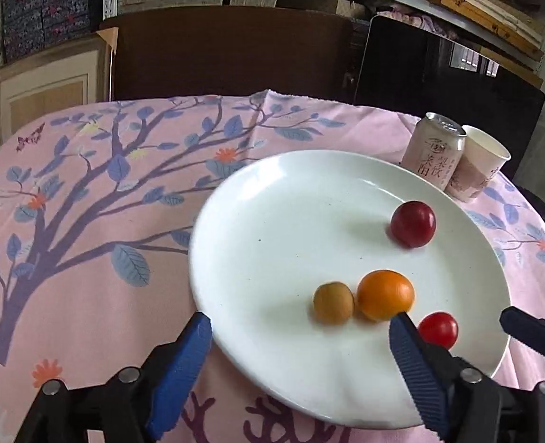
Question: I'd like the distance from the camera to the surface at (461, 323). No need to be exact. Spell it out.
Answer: Nineteen centimetres

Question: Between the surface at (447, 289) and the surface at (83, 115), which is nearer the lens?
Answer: The surface at (447, 289)

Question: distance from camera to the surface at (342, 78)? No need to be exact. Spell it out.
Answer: Ninety-six centimetres

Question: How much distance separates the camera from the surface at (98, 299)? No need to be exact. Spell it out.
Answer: Eighteen centimetres

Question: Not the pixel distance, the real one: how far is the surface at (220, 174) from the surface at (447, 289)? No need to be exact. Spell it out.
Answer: Twenty-five centimetres

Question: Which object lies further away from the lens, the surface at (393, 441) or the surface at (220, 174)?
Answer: The surface at (220, 174)

